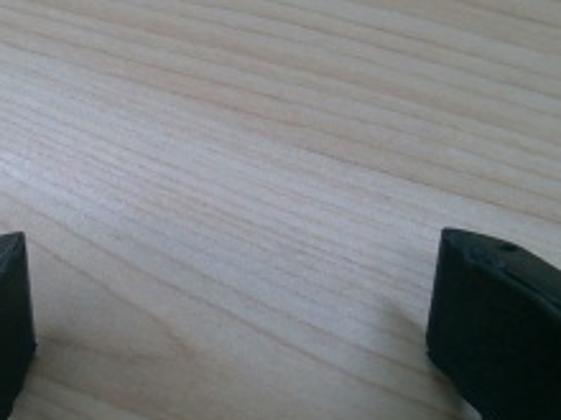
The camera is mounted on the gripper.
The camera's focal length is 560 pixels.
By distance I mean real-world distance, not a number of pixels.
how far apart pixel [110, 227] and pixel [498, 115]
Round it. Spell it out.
Ten centimetres

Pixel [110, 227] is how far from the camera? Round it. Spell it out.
Twelve centimetres

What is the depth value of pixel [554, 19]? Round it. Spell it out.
Seventeen centimetres

